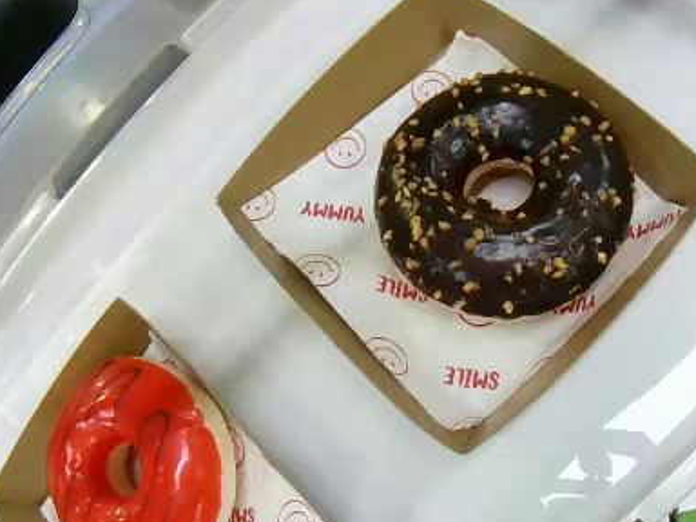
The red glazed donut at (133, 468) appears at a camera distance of 0.25 m.
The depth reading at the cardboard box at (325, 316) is 0.25 m.
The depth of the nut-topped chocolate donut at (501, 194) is 0.24 m.
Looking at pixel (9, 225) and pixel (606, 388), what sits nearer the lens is pixel (606, 388).
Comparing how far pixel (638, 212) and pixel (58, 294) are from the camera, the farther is pixel (58, 294).
